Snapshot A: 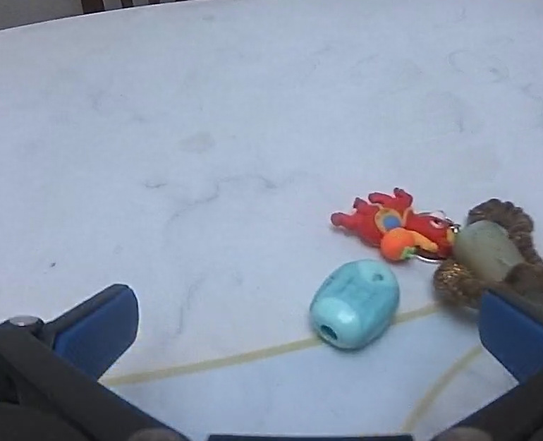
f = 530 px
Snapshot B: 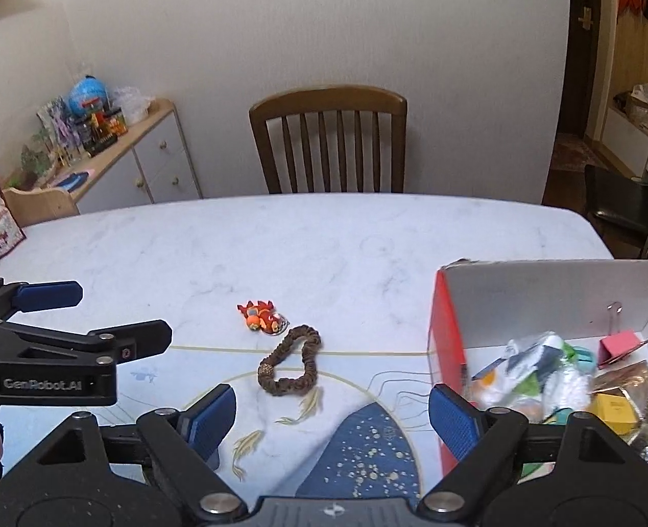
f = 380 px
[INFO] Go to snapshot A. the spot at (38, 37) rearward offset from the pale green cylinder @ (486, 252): 0.16 meters
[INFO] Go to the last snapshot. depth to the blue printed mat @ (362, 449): 0.29 meters
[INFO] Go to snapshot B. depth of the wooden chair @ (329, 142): 1.14 meters
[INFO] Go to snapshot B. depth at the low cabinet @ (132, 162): 0.93 meters
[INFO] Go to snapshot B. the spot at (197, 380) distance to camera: 0.36 meters
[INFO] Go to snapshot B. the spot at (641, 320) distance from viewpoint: 0.32 meters
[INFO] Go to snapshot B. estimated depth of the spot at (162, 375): 0.37 meters
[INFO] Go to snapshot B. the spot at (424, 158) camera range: 1.22 meters
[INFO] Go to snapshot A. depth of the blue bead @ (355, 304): 0.20 meters
